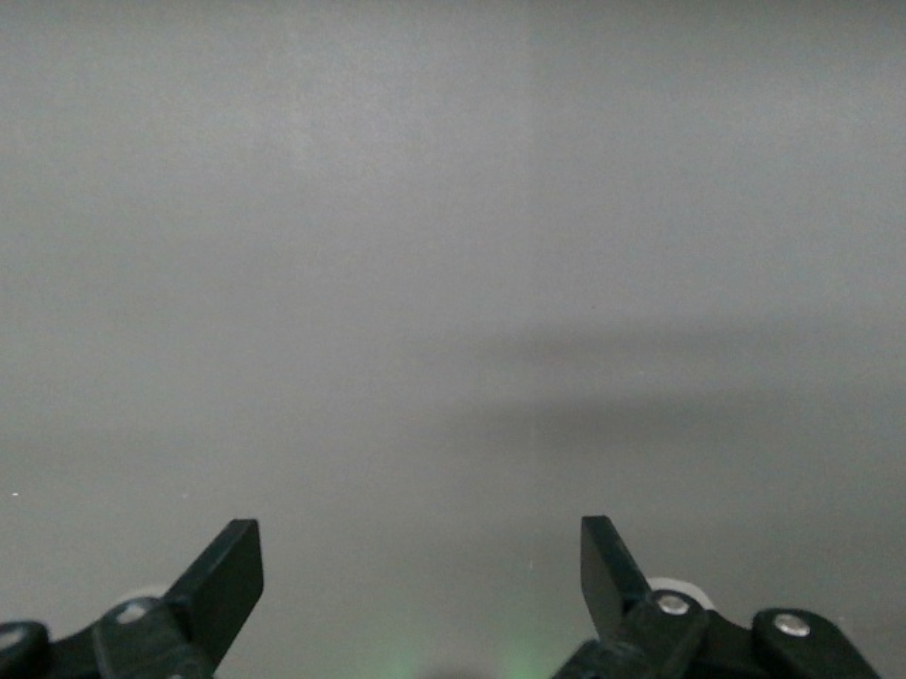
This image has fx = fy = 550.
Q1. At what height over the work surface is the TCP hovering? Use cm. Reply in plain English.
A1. I'd estimate 39.1 cm.

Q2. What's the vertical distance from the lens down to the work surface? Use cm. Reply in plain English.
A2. The camera is at 53.4 cm.

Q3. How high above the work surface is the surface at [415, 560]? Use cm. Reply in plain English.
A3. It's 0.0 cm up.

